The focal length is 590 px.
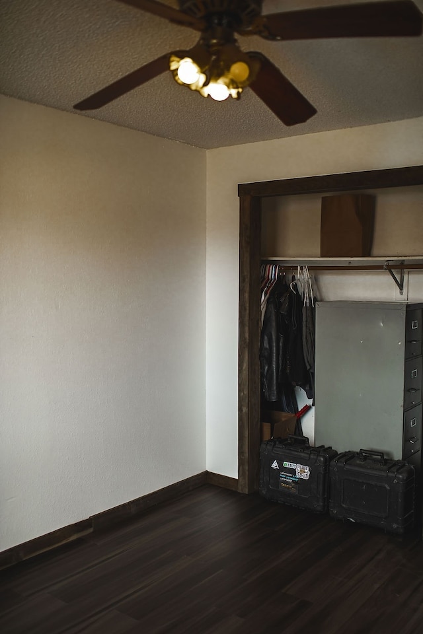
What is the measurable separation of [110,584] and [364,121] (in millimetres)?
3156

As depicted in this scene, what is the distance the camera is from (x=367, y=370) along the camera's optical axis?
13.7 ft

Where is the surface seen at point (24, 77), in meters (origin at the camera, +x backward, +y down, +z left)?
(-2.96, -1.20, 0.93)

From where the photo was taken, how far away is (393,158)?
151 inches

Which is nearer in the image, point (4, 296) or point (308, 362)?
point (4, 296)

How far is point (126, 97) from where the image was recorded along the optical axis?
3.32 meters

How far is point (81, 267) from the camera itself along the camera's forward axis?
12.2ft

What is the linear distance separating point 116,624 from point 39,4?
2681mm

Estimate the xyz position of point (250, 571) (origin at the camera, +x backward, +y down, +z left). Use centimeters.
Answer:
(-331, 142, -22)

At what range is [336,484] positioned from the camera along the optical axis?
13.1 ft

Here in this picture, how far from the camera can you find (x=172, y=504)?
433 cm

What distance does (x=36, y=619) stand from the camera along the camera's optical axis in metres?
2.85

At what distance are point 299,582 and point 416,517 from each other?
3.71 feet

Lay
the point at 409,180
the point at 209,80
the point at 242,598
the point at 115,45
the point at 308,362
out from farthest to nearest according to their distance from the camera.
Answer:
1. the point at 308,362
2. the point at 409,180
3. the point at 242,598
4. the point at 115,45
5. the point at 209,80

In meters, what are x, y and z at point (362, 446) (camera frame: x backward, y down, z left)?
(-4.21, 0.92, -1.07)

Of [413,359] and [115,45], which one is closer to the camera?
[115,45]

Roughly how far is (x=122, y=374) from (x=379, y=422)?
5.93 feet

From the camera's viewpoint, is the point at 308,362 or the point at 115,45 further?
the point at 308,362

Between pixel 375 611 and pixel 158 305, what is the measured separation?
2394 mm

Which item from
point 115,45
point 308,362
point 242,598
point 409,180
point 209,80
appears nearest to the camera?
point 209,80

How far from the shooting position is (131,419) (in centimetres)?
411

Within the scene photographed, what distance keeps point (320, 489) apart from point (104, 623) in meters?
1.79

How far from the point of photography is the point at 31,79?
3.00 metres
